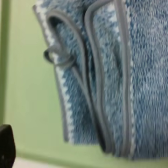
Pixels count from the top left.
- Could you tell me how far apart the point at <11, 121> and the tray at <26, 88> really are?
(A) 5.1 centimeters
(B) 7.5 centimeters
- A
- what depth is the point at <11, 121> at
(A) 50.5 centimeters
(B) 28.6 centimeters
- B
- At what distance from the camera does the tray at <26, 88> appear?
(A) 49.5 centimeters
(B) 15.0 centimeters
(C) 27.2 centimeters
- C
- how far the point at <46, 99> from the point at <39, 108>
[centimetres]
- 1.6 centimeters.
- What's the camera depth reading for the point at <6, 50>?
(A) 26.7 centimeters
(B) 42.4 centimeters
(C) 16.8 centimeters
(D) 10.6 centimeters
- A
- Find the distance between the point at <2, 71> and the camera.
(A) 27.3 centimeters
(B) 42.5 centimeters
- A
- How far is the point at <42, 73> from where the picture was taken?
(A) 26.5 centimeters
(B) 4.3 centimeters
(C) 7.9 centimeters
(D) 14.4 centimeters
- A
